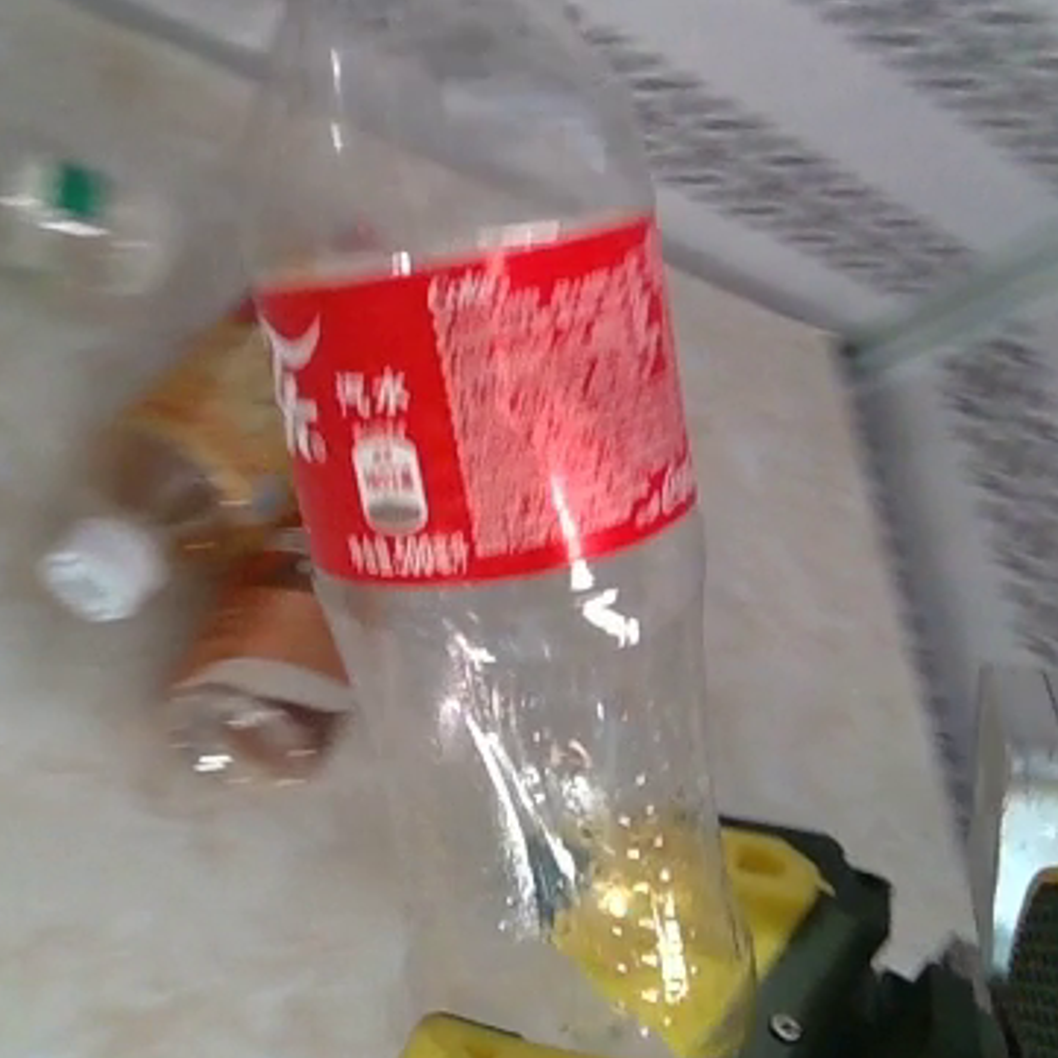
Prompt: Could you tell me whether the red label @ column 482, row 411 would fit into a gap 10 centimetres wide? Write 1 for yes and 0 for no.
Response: 1

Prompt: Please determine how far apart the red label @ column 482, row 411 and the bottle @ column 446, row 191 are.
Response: Roughly 3.0 centimetres.

